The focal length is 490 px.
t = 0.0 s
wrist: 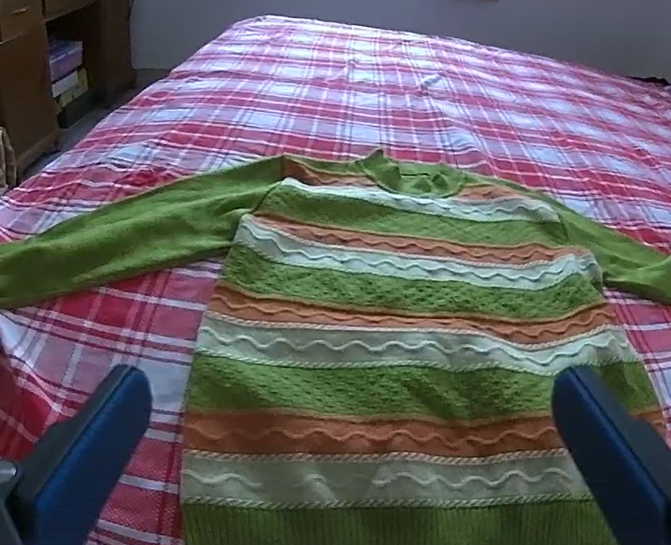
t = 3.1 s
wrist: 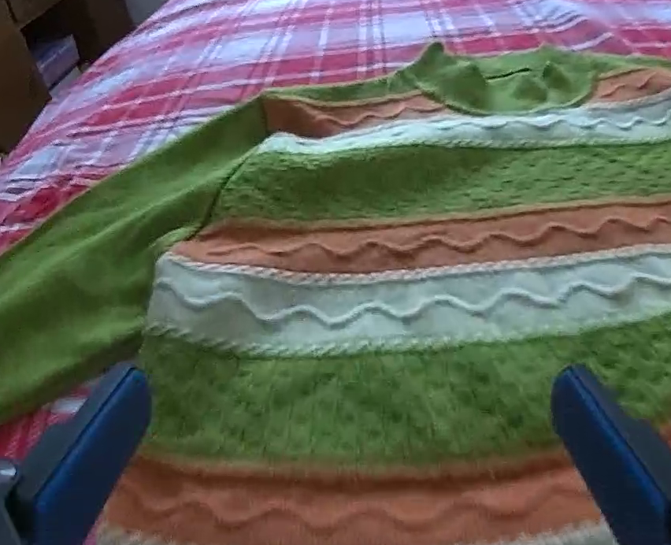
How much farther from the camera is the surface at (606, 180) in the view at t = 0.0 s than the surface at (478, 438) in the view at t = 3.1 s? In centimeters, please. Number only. 54.0
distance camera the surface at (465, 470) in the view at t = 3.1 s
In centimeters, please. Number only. 14.3
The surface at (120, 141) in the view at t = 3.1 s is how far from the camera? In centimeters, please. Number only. 33.7
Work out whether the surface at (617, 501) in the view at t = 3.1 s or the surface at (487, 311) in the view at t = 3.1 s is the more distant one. surface at (487, 311) in the view at t = 3.1 s
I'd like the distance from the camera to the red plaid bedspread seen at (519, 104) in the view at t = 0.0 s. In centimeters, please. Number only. 94.7
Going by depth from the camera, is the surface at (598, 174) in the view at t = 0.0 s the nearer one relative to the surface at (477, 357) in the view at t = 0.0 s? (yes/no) no
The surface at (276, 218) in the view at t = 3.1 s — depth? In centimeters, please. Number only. 23.4
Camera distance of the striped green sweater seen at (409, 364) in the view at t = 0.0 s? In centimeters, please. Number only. 37.0
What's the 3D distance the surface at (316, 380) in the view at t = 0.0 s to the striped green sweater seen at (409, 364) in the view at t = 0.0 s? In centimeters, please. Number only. 7.3
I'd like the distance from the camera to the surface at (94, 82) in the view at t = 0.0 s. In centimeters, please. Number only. 200.6
